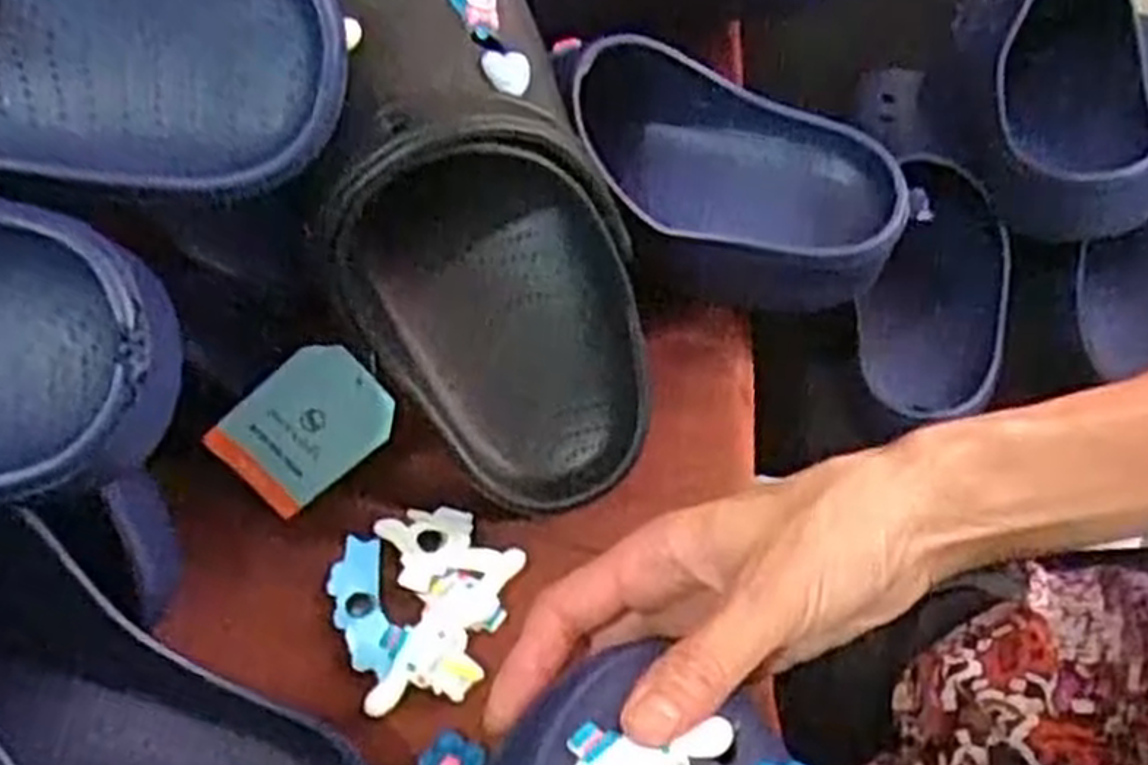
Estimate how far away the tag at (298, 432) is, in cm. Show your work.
Edge pixels: (246, 484), (371, 372)
True span ≈ 6.9 cm
Span in pixels = √((371 - 246)² + (484 - 372)²) = 168 px
Focal length ≈ 1140 px
Depth = focal length · true span / span in pixels = 1140 · 6.9 / 168 = 46.8 cm
